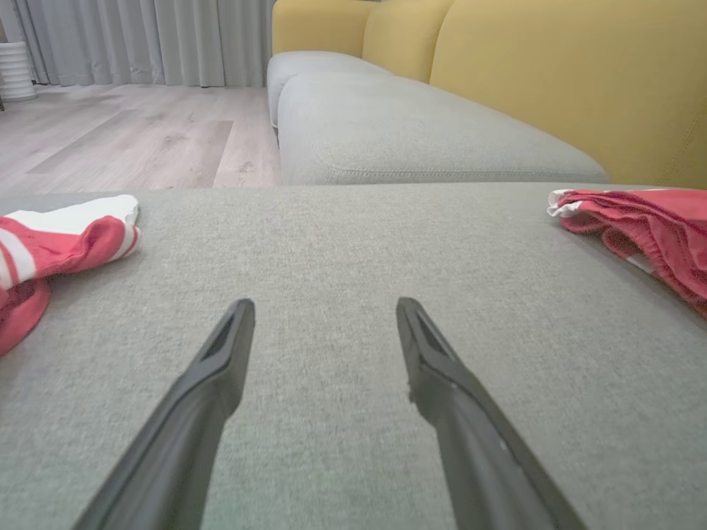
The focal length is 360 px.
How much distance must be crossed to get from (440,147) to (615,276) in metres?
0.423

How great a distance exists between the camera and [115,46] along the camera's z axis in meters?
2.859

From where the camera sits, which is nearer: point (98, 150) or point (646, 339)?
point (646, 339)

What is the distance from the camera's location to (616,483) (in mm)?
139

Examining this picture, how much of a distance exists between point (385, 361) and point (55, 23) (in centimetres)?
399.7

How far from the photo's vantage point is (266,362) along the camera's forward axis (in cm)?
16.4

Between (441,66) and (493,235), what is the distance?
1380 mm

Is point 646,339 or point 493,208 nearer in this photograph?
point 646,339

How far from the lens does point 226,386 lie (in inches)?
2.96

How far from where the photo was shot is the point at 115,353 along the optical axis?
0.522 ft

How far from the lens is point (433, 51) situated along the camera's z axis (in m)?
1.515

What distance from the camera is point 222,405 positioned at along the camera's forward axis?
7.5 centimetres

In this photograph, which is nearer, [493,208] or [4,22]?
[493,208]

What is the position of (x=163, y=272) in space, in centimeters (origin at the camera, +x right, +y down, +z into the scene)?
(-11.7, 0.5, 21.4)

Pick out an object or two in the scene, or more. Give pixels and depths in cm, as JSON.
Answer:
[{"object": "folded garment", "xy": [684, 236], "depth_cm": 22.5}]

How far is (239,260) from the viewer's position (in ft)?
0.753

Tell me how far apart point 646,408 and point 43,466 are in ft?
0.826

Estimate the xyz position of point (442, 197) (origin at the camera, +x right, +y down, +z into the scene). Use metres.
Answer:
(0.085, -0.065, 0.360)
